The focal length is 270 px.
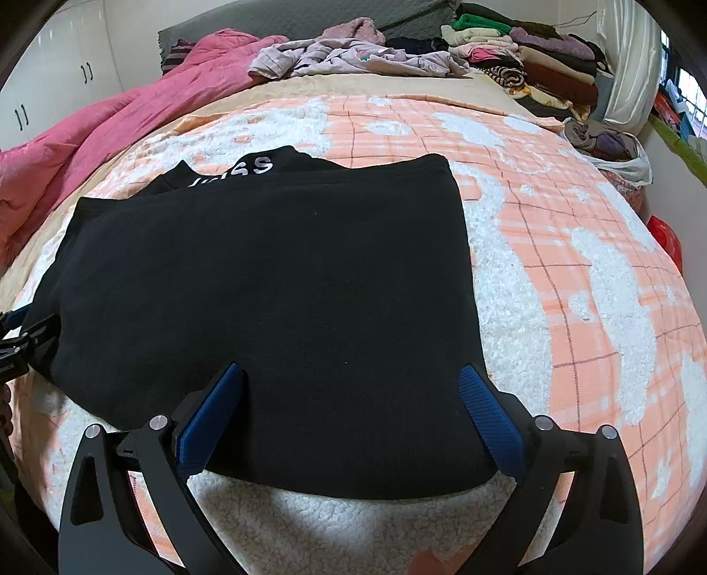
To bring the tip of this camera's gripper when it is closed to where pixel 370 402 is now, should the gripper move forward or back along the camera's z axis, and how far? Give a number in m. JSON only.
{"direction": "back", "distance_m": 0.023}

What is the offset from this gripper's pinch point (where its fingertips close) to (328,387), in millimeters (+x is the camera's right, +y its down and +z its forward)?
(-11, 5, -18)

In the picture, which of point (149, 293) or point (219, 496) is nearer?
point (219, 496)

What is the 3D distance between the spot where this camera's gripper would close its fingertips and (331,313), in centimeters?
2.8

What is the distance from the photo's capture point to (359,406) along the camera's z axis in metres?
0.106

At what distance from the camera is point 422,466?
3.54 inches

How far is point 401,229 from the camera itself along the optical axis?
0.157m

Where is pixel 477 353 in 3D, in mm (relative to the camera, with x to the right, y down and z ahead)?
(60, 30, 117)

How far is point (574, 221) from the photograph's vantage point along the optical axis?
19.4 centimetres

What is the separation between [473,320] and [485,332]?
0.014m

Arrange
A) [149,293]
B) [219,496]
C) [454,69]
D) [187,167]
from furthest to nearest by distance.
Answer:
[454,69]
[187,167]
[149,293]
[219,496]

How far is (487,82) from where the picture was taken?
0.632 metres

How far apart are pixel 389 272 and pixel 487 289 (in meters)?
0.063

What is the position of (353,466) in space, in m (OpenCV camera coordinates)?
(0.001, 0.070, 0.093)

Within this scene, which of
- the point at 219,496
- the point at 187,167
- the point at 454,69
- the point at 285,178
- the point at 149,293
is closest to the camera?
the point at 219,496

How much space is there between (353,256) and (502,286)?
94mm

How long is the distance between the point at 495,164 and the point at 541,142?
19.5cm

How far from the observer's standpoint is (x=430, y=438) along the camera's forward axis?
0.096m

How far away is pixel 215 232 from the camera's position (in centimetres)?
16.7

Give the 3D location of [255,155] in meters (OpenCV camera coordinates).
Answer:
(-0.093, -0.131, 0.227)

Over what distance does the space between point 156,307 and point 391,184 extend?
7.03 inches

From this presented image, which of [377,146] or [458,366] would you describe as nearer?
[458,366]

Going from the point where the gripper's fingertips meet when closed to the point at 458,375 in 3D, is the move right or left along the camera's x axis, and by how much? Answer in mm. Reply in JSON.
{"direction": "right", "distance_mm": 46}

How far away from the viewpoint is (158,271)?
153 millimetres

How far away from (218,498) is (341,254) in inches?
5.70

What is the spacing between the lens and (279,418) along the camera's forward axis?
0.341 feet

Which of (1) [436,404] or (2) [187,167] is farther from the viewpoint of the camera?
(2) [187,167]
